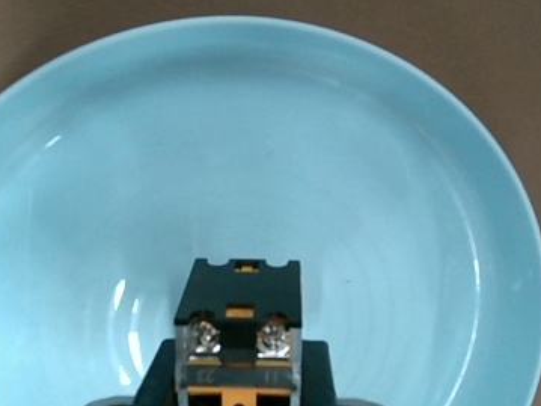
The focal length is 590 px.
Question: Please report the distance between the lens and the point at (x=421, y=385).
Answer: 18.9 cm

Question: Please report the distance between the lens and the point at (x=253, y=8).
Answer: 15.6 cm

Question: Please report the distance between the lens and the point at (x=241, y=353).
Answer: 12.4 cm

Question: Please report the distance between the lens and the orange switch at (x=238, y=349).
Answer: 12.4 cm

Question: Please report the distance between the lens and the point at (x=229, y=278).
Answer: 14.0 cm

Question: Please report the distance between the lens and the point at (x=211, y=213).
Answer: 16.5 cm

